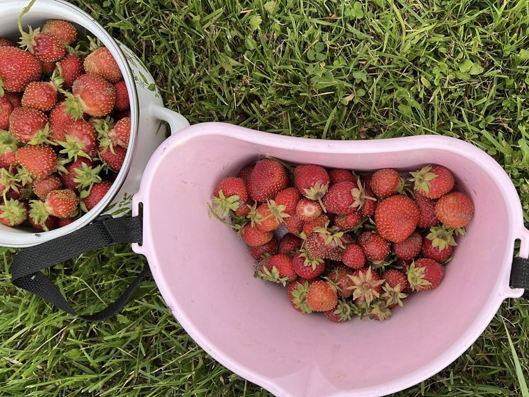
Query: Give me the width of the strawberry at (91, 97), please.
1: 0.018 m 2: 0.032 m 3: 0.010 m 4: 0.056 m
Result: 2
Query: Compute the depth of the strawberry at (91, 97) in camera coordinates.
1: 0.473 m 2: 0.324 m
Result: 1
